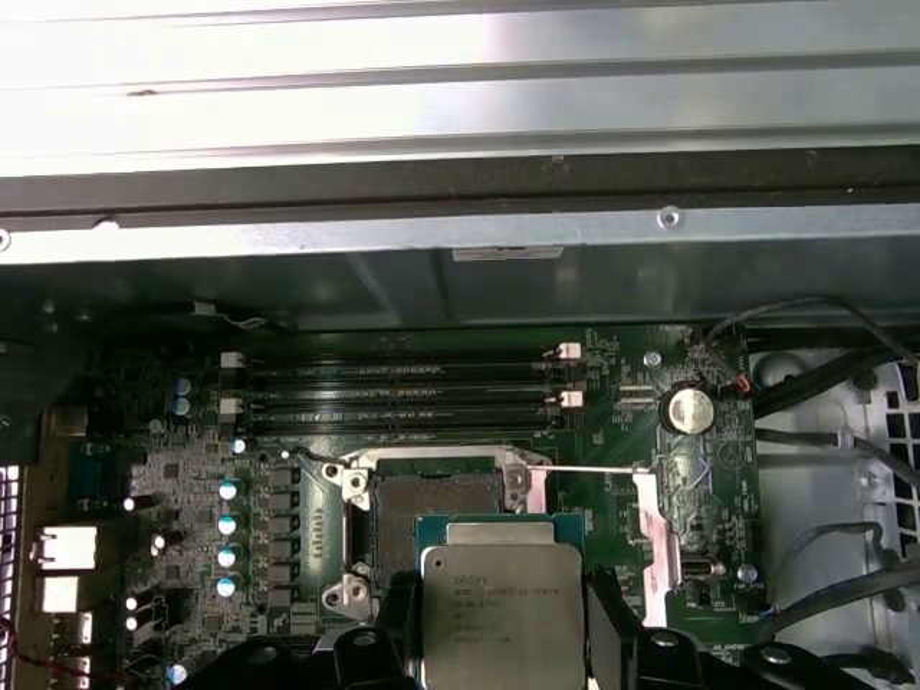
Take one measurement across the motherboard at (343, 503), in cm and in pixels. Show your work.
Physical span ≈ 29.9 cm
Edges: (71, 516), (756, 484)
Apparent span = √((756 − 71)² + (516 − 484)²) = 686 px
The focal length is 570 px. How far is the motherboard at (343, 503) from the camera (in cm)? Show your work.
Distance = focal length × physical span / apparent span = 570 × 29.9 / 686 = 24.8 cm
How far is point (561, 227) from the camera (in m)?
0.11
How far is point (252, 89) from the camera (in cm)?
30.7
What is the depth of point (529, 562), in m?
0.15
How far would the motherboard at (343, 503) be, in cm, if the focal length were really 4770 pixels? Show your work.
Distance = focal length × physical span / apparent span = 4770 × 29.9 / 686 = 207.9 cm
